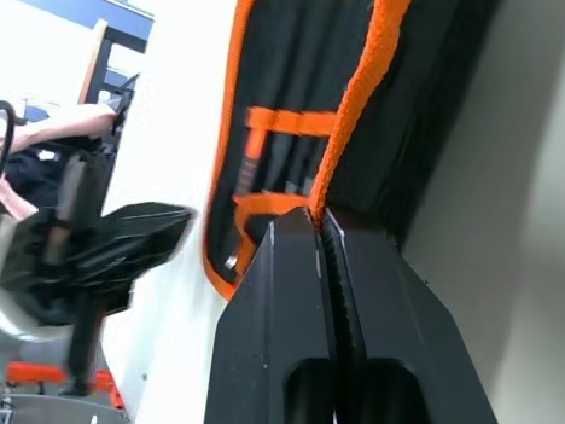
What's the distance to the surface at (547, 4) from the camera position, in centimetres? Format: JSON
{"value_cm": 12.5}
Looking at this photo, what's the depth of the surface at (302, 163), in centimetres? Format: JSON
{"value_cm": 21.0}
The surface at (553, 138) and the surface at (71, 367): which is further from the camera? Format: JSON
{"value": "surface at (71, 367)"}
